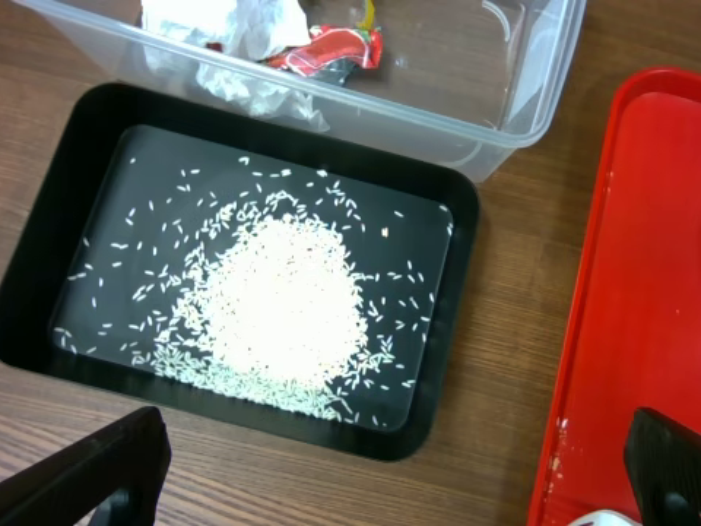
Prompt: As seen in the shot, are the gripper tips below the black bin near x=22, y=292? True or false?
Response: True

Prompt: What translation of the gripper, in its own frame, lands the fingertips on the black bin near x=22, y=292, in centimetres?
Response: Left: 24.2 centimetres / down: 7.6 centimetres / forward: 19.0 centimetres

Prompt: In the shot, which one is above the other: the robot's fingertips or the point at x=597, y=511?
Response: The robot's fingertips

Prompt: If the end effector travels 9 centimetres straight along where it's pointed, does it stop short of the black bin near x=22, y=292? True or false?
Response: True

